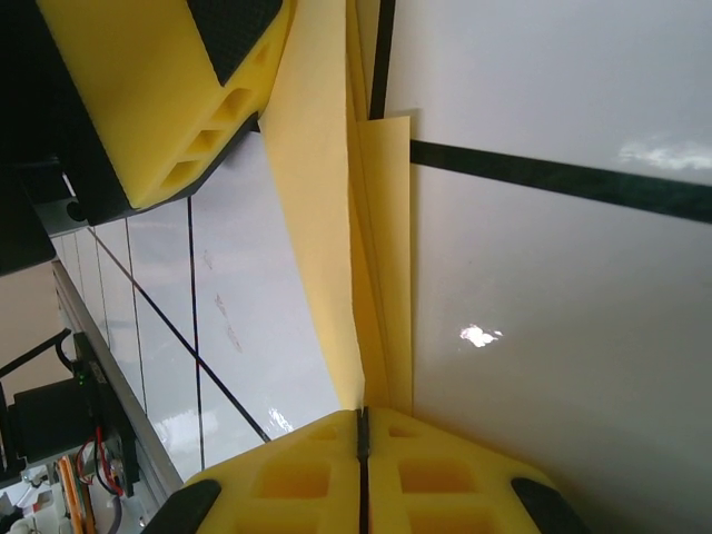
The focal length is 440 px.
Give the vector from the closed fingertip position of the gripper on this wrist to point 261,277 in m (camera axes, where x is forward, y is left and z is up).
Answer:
(0.038, 0.030, 0.033)

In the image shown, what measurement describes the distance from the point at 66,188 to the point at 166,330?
0.11 m

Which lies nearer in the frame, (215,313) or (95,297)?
(215,313)

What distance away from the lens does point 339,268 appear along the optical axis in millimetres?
95

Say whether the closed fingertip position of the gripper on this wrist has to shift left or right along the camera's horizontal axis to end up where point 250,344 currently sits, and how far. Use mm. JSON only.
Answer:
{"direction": "left", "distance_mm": 37}

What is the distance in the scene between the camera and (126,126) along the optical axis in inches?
3.90

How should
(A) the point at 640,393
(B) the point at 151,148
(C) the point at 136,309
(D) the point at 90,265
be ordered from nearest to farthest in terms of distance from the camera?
(A) the point at 640,393, (B) the point at 151,148, (C) the point at 136,309, (D) the point at 90,265

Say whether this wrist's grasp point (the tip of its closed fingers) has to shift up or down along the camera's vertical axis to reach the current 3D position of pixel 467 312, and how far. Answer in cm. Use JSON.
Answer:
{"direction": "up", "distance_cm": 2.8}

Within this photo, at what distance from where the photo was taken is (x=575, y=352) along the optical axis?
62mm

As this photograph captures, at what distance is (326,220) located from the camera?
96 millimetres

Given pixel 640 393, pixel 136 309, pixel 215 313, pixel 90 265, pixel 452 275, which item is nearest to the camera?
pixel 640 393

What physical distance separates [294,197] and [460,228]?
47mm

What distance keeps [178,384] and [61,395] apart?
240 millimetres

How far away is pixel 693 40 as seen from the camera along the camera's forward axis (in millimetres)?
46

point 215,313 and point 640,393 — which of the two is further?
point 215,313

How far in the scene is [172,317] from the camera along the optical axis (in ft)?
0.69

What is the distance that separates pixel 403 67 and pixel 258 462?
0.07m

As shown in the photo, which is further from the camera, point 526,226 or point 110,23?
point 110,23

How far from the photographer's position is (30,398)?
0.37m

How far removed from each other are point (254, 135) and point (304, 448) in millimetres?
85

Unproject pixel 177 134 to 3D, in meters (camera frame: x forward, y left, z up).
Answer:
(0.096, 0.039, 0.030)

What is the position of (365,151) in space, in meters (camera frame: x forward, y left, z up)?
(0.086, -0.002, 0.024)

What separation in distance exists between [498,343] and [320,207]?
0.05m

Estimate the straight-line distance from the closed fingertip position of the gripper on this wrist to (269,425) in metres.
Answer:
0.06

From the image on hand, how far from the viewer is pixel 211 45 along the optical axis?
0.285 ft

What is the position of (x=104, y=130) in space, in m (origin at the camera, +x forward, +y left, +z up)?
(0.101, 0.058, 0.033)

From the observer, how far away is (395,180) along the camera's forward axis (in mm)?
82
